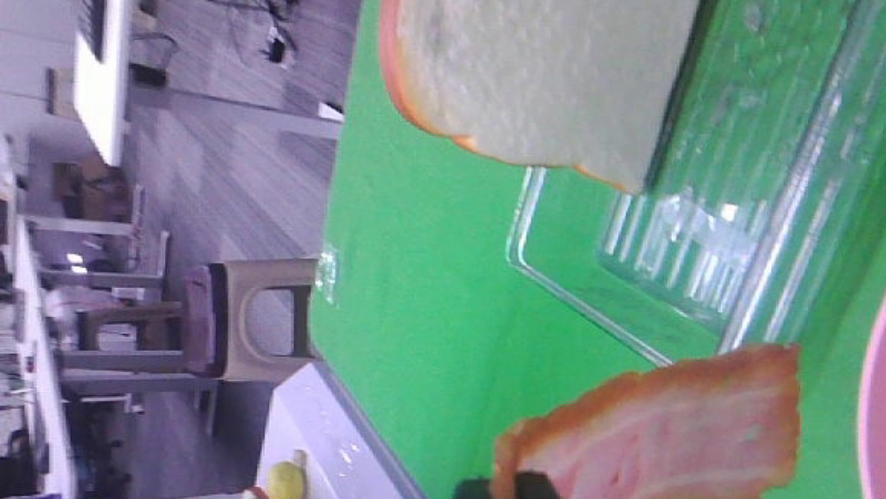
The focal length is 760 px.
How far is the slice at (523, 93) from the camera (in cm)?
33.7
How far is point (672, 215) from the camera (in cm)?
34.3
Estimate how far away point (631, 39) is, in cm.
31.7
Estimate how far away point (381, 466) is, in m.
1.188
